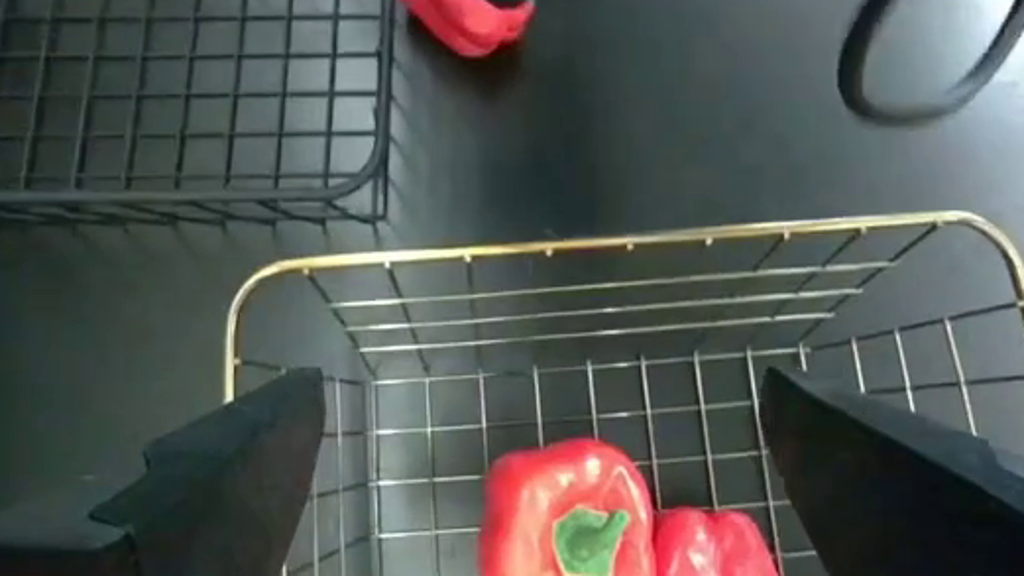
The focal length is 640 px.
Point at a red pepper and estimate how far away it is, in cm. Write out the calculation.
Position in the image: (568, 512)
Edges: (479, 541), (650, 534)
Span in the image = √((650 - 479)² + (541 - 534)²) = 171 px
Actual span ≈ 6.9 cm
Depth = focal length · actual span / span in the image = 640 · 6.9 / 171 = 25.8 cm
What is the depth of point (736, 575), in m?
0.27
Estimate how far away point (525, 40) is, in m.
0.38
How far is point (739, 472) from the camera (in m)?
0.33
